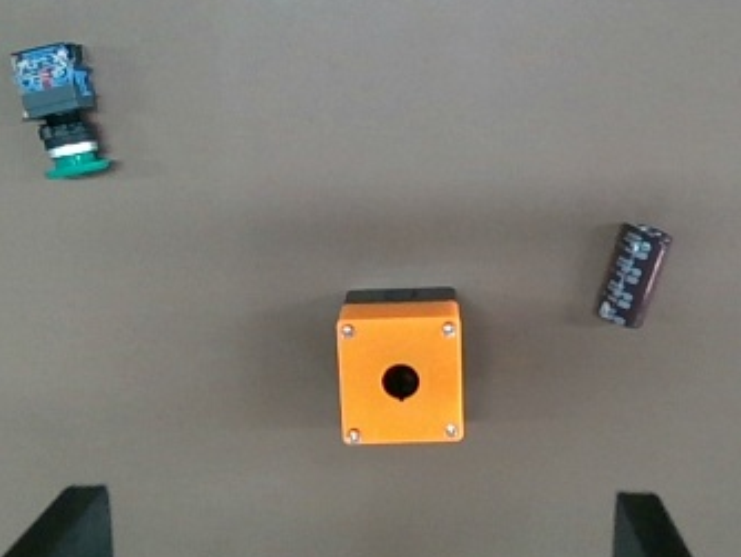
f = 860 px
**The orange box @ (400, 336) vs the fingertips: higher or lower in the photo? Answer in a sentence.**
The orange box @ (400, 336) is higher in the photo.

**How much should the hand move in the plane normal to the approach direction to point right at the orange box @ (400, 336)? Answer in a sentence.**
Move the gripper 0.2 cm to the left and 5.8 cm down.

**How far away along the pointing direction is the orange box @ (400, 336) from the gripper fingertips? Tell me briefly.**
Roughly 33.3 cm.

